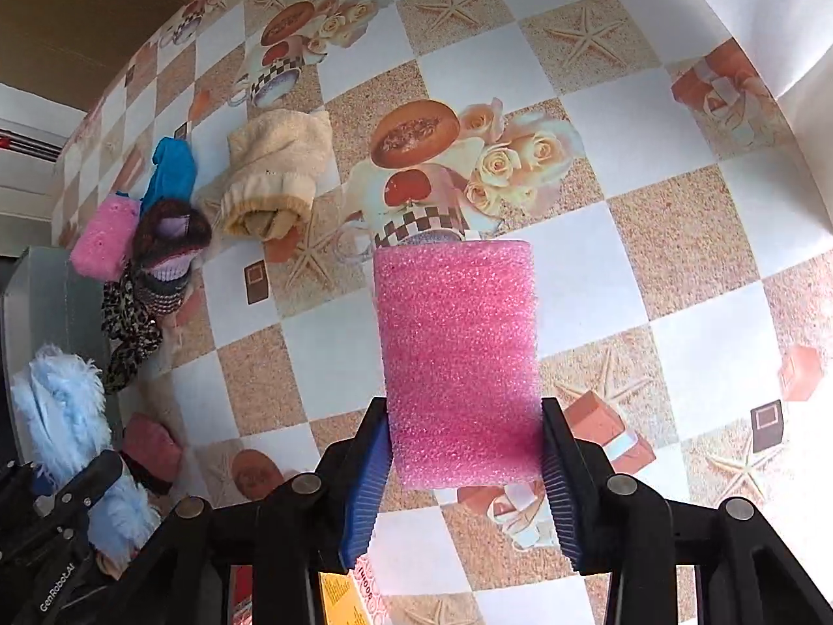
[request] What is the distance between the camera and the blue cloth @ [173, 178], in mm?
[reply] The depth is 227 millimetres.
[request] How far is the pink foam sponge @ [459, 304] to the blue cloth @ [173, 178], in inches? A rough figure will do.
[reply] Close to 10 inches.
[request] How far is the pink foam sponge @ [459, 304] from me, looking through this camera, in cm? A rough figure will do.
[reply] Depth: 11 centimetres.
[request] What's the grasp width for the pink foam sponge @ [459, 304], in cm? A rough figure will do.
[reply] 4 centimetres, roughly.
